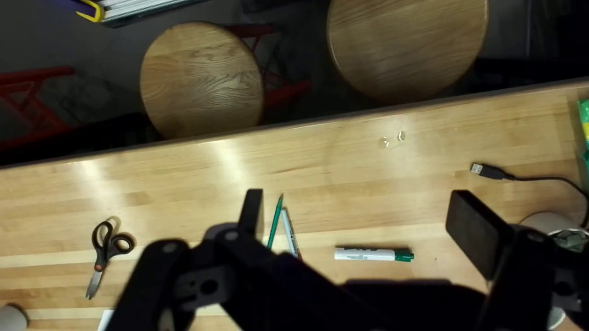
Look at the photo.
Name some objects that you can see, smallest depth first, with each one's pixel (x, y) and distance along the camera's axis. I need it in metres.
1. white cup: [548, 223], 0.452 m
2. black USB cable: [493, 173], 0.460 m
3. white pen: [403, 255], 0.510 m
4. white pen: [293, 248], 0.546 m
5. black scissors: [109, 246], 0.620 m
6. round wooden stool: [390, 51], 0.744 m
7. round wooden stool: [197, 78], 0.830 m
8. red metal stool: [285, 91], 1.149 m
9. red metal stool: [41, 122], 1.687 m

